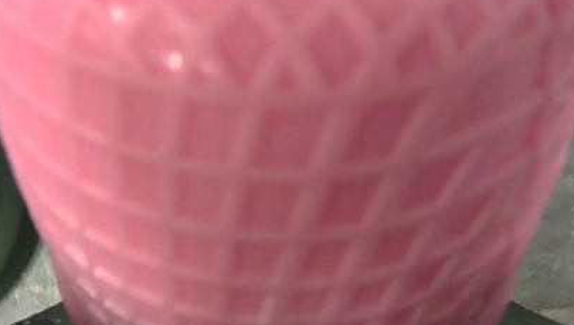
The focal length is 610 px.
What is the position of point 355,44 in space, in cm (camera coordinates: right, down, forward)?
(0.5, -0.8, 4.2)

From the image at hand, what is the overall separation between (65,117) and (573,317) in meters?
0.251

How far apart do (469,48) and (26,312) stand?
252mm

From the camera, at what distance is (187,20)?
0.138 feet

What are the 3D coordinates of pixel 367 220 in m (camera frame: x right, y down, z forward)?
(0.006, 0.005, 0.048)

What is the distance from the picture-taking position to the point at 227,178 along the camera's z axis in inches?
1.79

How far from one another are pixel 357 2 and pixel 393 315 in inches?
1.13

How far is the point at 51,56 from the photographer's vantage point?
0.045 metres

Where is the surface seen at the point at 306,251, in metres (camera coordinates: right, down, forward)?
(0.002, 0.007, 0.049)

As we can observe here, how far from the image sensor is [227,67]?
0.042 meters

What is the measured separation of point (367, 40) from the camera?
0.042m

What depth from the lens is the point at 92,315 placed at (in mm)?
62

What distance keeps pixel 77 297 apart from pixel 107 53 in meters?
0.030

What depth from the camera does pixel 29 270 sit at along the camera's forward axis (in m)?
0.255

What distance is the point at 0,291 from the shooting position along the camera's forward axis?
24.8cm

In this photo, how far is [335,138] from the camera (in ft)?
0.144
